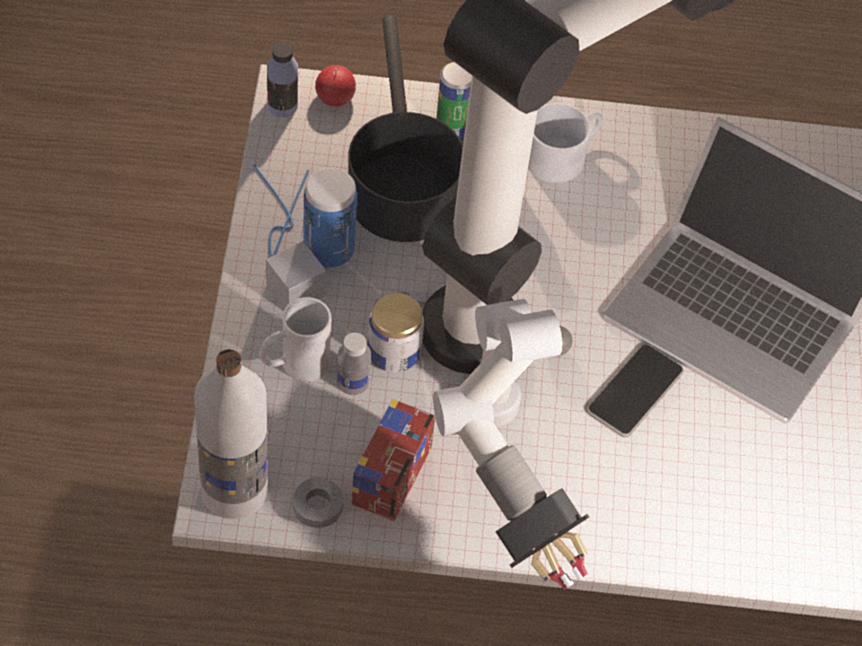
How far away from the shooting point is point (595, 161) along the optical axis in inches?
117.08

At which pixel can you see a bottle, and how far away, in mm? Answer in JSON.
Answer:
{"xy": [354, 364], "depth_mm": 2653}

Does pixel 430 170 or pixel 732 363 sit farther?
pixel 430 170

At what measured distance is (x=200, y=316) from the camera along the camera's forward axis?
11.718 feet

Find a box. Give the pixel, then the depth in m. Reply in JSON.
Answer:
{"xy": [392, 459], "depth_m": 2.559}

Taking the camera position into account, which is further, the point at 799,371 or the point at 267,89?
the point at 267,89

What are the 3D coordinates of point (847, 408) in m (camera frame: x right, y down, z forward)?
(0.578, 0.119, 2.747)

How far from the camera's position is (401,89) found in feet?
9.514

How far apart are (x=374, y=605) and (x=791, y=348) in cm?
88.0

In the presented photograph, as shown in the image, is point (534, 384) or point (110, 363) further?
point (110, 363)

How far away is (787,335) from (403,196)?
0.591m

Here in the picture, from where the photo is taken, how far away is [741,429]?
8.914 feet

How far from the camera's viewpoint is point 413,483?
263.3 centimetres

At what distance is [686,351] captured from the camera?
2.771 meters

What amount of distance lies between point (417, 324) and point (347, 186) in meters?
0.224

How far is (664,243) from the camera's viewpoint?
2.878 m

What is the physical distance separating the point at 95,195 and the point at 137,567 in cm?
79.3

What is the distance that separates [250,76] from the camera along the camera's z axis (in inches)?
153.78

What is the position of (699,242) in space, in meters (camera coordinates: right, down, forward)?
(0.390, -0.117, 2.883)
